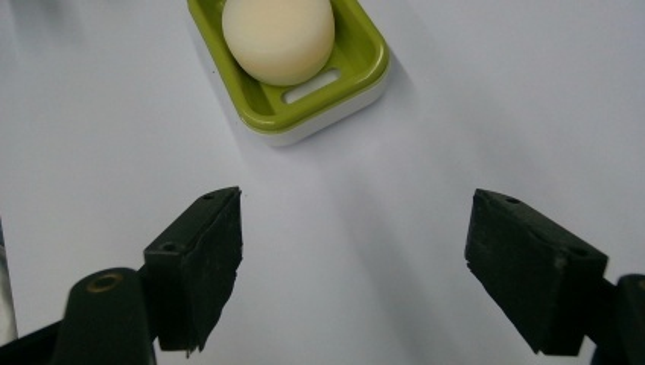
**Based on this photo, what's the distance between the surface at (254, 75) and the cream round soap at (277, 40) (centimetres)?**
Approx. 2.8 cm

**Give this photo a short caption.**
Pale round object in a green dish

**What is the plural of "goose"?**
The plural of "goose" is "geese".

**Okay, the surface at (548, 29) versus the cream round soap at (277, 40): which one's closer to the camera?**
The cream round soap at (277, 40)

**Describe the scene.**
A smooth, pale cream object with a rounded shape sits in a green dish with a white base, partly cut off by the top of the photo. The dish rests on a plain white surface. Two black gripper fingers reach in from the lower left and lower right, with nothing between them.

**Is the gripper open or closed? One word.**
Open

